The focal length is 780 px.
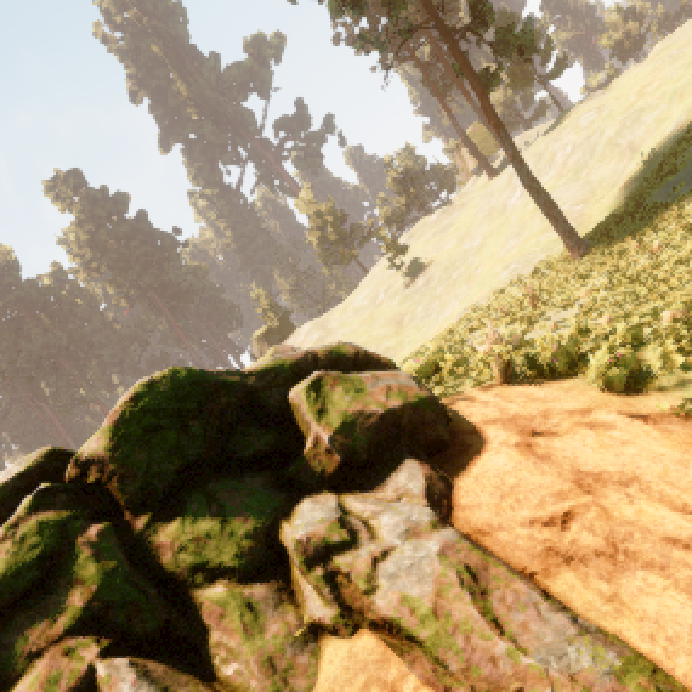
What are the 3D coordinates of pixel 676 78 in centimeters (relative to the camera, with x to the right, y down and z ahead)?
(1744, -1347, 4461)

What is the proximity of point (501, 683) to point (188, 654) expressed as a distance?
3551mm

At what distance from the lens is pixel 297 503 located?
8.39 m

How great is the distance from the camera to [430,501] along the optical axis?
26.4 feet

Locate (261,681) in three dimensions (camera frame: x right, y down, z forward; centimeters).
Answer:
(-85, 334, 723)

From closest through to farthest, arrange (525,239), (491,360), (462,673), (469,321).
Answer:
(462,673), (491,360), (469,321), (525,239)

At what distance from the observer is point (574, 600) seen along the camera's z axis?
687 cm

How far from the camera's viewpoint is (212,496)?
8.48 m

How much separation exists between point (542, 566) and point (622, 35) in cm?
8806

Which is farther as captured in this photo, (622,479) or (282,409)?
(282,409)

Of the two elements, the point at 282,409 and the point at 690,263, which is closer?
the point at 282,409

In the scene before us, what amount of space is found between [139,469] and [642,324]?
337 inches

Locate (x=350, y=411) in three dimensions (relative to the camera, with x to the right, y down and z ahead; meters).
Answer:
(0.05, 0.80, 8.68)

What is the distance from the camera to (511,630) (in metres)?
6.39

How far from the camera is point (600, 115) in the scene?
164 ft

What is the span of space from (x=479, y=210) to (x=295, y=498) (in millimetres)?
51631

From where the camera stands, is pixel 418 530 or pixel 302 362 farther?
pixel 302 362

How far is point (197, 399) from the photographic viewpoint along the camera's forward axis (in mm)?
8709

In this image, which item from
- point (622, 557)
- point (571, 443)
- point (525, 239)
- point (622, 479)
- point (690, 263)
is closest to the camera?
point (622, 557)

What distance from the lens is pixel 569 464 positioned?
841cm

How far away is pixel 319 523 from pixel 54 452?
352cm

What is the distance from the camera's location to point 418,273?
56.0 m

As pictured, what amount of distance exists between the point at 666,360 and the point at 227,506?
6183mm
